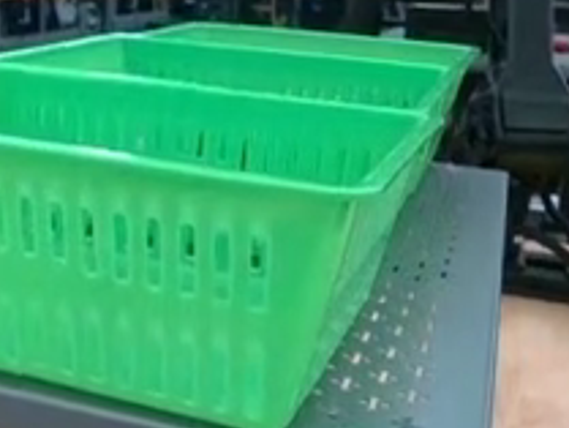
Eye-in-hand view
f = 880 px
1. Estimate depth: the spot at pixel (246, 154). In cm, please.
27.6 cm
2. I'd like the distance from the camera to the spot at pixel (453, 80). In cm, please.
34.1 cm
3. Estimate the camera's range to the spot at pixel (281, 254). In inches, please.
6.3 in
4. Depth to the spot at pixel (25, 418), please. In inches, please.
7.5 in
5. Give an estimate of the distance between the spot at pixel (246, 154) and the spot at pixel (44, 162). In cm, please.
11.4 cm
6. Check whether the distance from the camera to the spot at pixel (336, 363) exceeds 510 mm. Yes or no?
no
